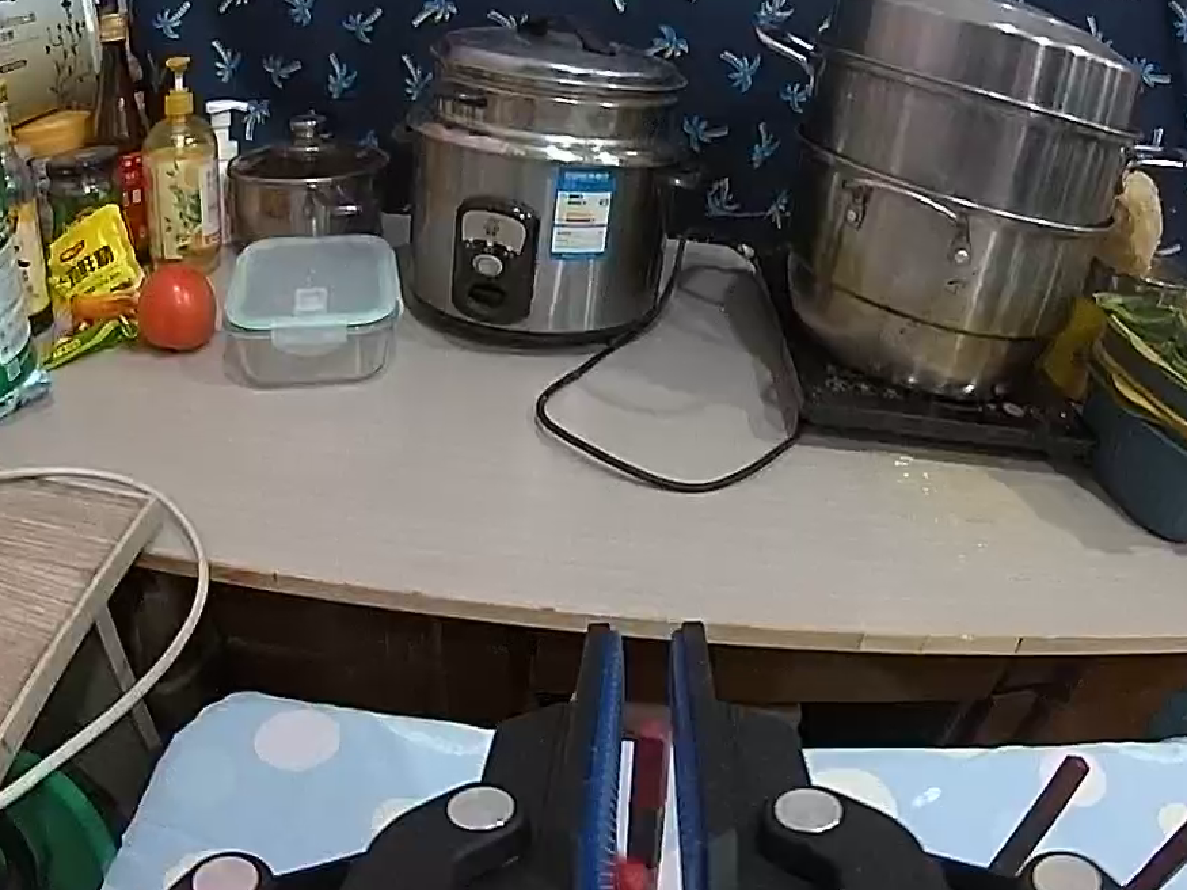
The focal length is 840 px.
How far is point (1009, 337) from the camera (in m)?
0.64
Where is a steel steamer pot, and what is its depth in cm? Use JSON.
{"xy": [970, 145], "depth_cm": 55.4}
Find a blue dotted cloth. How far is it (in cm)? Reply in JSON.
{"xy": [285, 782], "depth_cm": 38.2}
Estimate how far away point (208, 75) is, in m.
0.87
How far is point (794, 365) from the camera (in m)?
0.69
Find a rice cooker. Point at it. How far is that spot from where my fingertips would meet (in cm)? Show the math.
Where the fingertips would meet: pixel (644, 646), depth ≈ 13.1 cm
Rice cooker: pixel (548, 151), depth ≈ 64.0 cm
Ahead = object depth - fingertip depth = 64.0 - 13.1 = 50.9 cm
Right of the fingertips ≈ -7.7 cm
Down from the fingertips ≈ -25.7 cm
Straight-line distance = sqrt(ahead^2 + right^2 + down^2) = sqrt(50.9^2 + (-7.7)^2 + (-25.7)^2) = 57.5 cm
